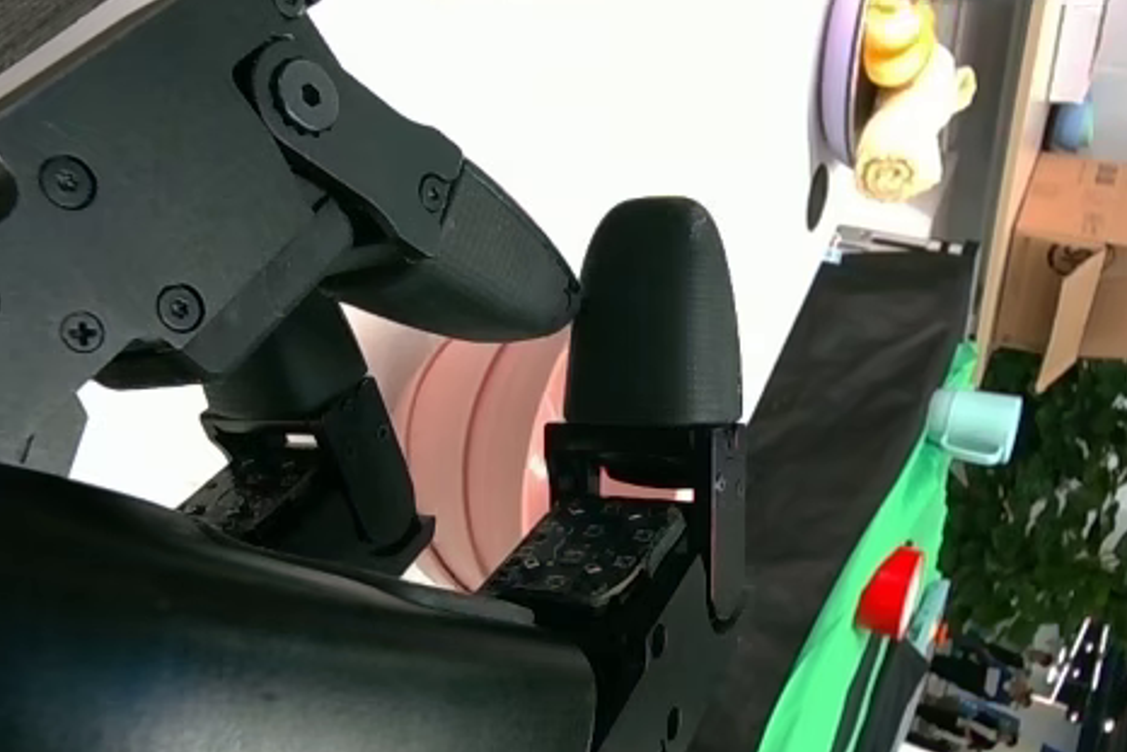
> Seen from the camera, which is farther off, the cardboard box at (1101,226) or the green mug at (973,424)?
the cardboard box
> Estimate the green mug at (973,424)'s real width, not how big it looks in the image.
roughly 0.095 metres
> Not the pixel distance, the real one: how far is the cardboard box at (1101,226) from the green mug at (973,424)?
roughly 1.138 metres
